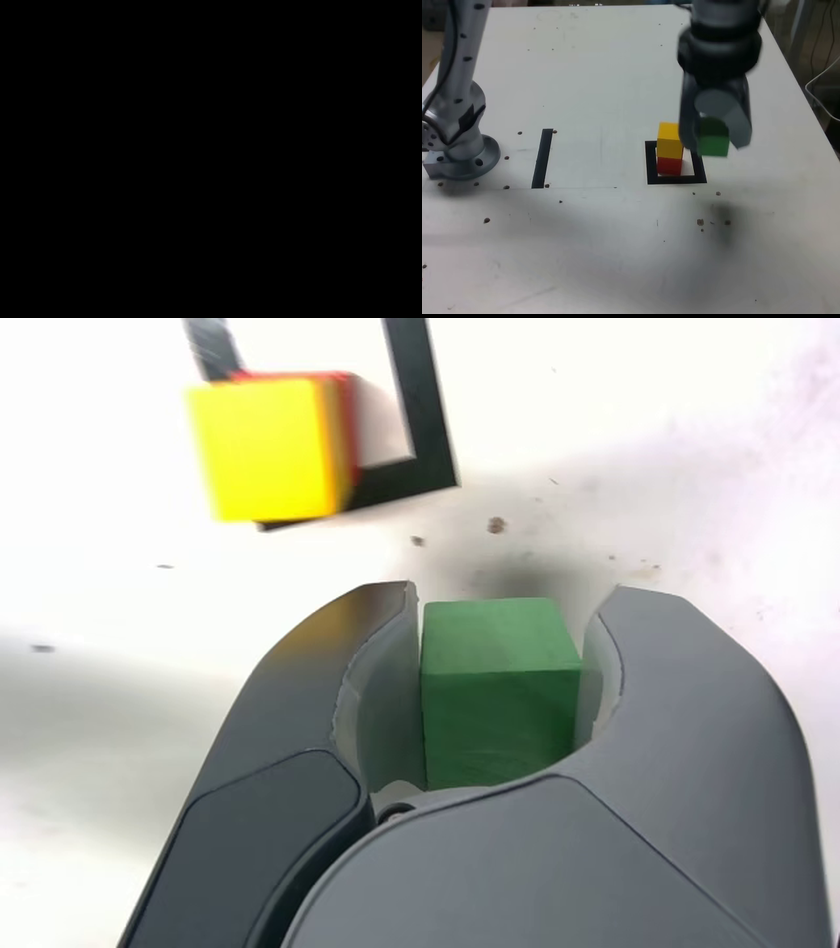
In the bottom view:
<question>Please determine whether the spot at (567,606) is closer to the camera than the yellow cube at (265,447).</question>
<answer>no</answer>
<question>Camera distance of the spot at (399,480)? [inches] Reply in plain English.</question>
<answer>The range from the camera to the spot at (399,480) is 9 in.</answer>
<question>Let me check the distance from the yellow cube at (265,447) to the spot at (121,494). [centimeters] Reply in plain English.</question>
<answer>Going straight from the yellow cube at (265,447) to the spot at (121,494) covers 13 cm.</answer>
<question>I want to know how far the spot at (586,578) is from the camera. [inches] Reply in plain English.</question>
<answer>From where the picture was taken, the spot at (586,578) is about 10 in away.</answer>
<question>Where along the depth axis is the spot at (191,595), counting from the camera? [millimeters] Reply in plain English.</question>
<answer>Looking through the camera, the spot at (191,595) is about 262 mm away.</answer>
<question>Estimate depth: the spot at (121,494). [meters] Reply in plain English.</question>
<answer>Looking through the camera, the spot at (121,494) is about 0.24 m away.</answer>
